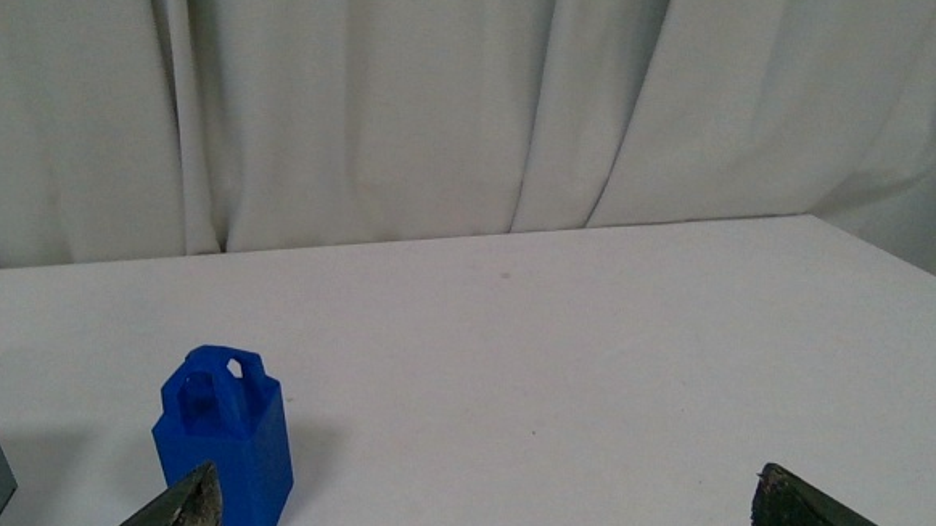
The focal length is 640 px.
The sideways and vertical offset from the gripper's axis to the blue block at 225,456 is 9.5 cm to the left and 11.9 cm down.
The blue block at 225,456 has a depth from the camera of 28.4 cm.
